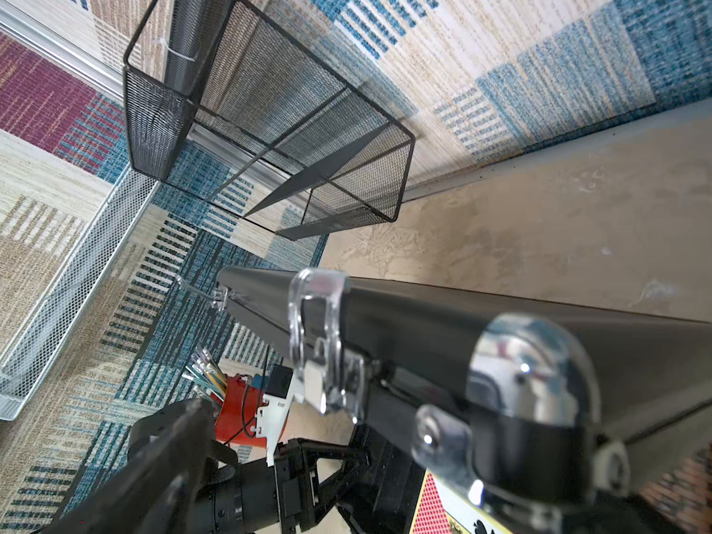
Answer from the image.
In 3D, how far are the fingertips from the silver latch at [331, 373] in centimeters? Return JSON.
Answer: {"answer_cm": 2}
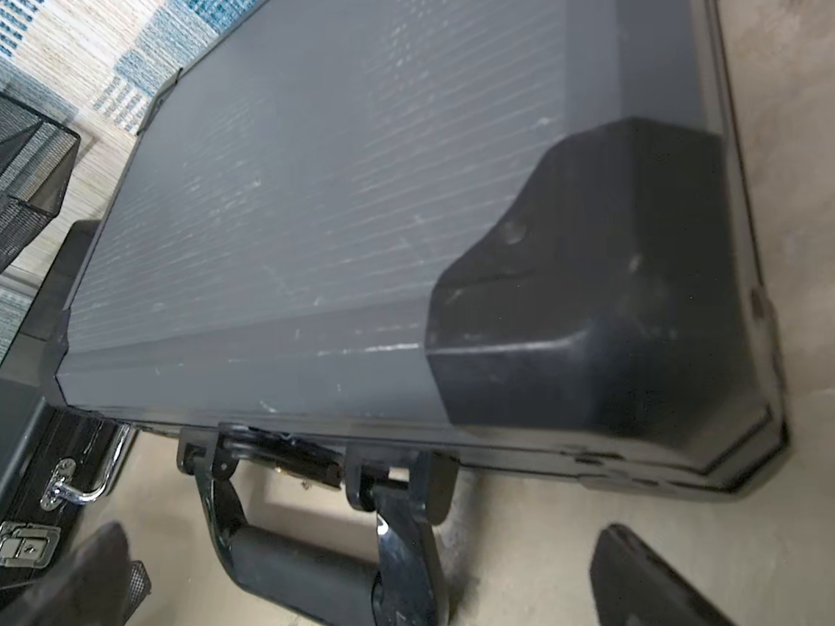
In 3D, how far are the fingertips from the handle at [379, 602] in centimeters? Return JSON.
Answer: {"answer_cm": 9}
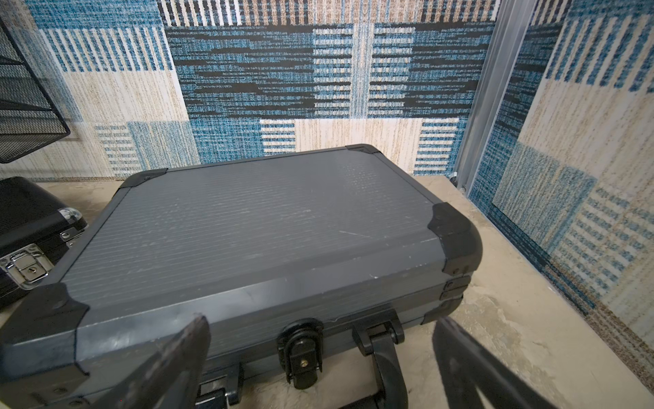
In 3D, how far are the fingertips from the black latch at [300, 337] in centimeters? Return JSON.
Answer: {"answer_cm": 7}
